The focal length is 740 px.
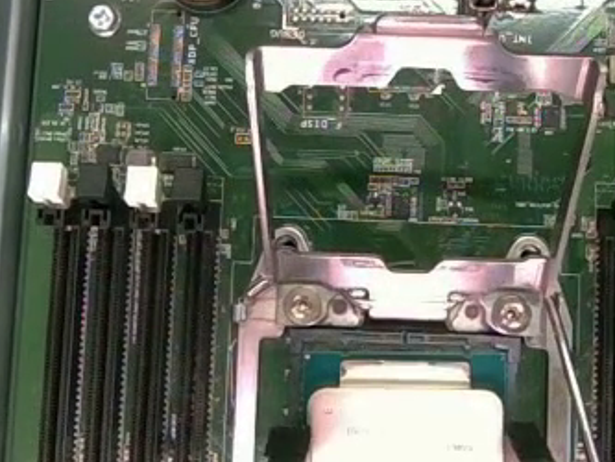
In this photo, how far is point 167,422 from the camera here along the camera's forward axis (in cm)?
17.3

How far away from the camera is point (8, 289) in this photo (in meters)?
0.174

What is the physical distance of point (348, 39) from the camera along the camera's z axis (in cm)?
16.9

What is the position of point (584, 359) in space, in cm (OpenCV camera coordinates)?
(6.3, 2.9, 16.4)

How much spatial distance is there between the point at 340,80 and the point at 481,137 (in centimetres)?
3.5

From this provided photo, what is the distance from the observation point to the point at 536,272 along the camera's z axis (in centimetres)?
16.6

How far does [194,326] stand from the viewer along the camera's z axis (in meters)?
0.172

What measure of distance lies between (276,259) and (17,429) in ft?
0.229

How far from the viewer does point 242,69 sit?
6.79 inches

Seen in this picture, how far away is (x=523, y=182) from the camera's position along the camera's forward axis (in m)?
0.167

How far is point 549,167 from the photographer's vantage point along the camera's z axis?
0.166 metres

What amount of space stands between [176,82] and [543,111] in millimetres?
87

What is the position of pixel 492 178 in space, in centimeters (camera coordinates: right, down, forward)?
(4.3, -1.2, 16.8)

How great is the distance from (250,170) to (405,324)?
50mm
